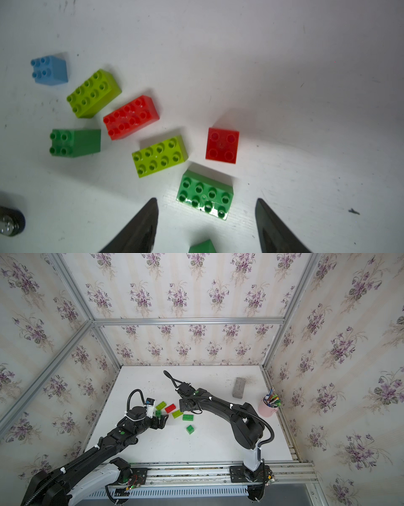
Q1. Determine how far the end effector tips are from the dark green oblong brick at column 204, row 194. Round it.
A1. Around 8cm

